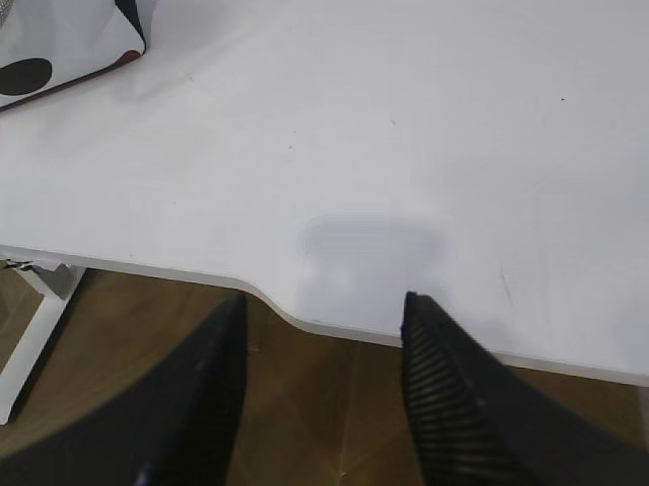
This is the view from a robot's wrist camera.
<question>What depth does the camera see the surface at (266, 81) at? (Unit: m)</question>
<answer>0.475 metres</answer>
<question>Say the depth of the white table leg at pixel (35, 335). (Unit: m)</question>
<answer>1.101 metres</answer>
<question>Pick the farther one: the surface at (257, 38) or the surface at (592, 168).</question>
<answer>the surface at (257, 38)</answer>
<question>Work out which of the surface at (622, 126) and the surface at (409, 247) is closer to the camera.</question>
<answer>the surface at (409, 247)</answer>
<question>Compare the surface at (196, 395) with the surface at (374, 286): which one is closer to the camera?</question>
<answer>the surface at (196, 395)</answer>
